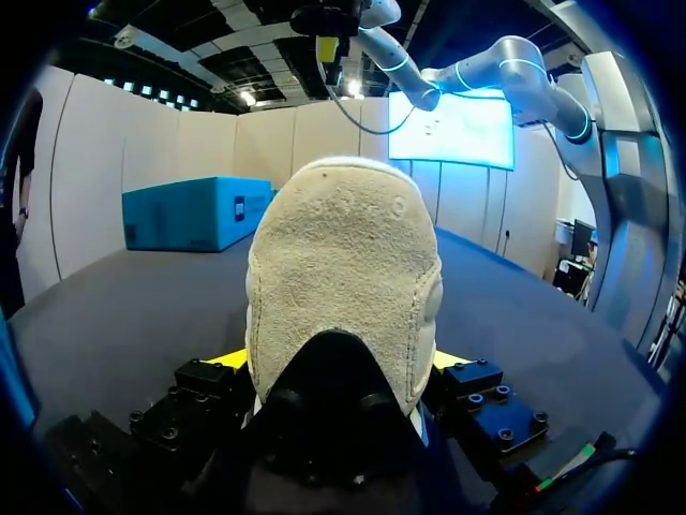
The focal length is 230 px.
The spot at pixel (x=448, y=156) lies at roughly 1.4 metres from the camera.
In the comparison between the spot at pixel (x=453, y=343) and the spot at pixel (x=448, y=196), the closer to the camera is the spot at pixel (x=453, y=343).
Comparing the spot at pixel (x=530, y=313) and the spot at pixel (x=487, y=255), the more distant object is the spot at pixel (x=487, y=255).
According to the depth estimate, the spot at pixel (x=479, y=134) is 1.2 metres from the camera.
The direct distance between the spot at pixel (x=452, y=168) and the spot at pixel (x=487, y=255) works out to 1.8 metres.
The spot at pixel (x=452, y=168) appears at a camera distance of 1.9 metres.
